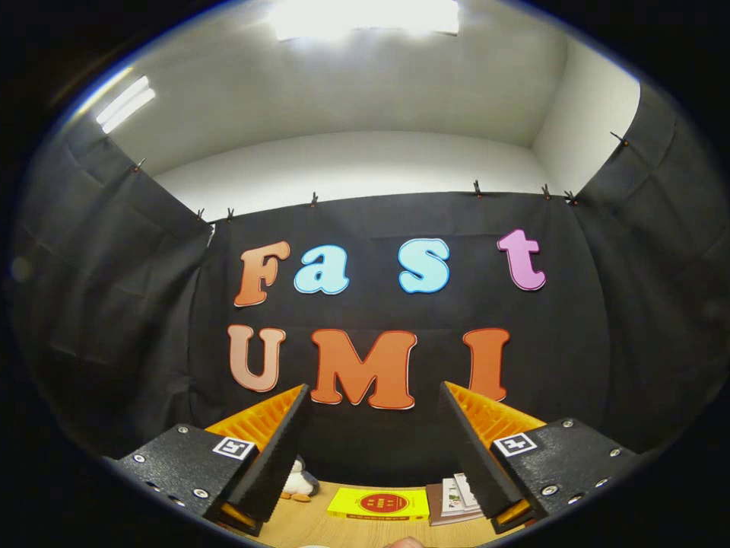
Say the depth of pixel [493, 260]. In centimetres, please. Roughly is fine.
About 87 centimetres.

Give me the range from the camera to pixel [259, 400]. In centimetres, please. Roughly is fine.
About 82 centimetres.

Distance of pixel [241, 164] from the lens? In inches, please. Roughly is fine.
About 81 inches.

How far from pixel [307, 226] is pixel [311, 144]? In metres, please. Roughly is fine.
About 1.50 metres.

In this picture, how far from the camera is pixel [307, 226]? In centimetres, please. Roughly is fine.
About 116 centimetres.

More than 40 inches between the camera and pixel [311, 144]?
Yes.

